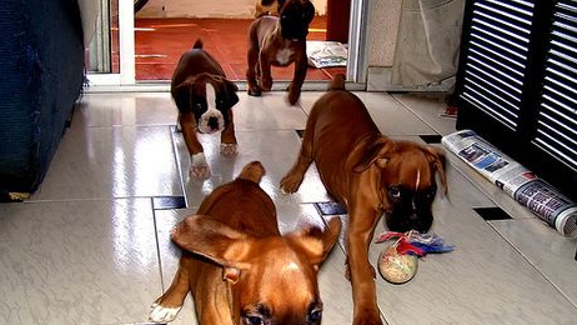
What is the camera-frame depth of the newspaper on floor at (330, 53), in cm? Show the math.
Edges: (306, 54), (348, 54)
Real size across the line of sight ~ 27.7 cm
Size in pixels = 348 - 306 = 42 px
Focal length ~ 790 px
Depth = focal length * real size / size in pixels = 790 * 27.7 / 42 = 521.0 cm
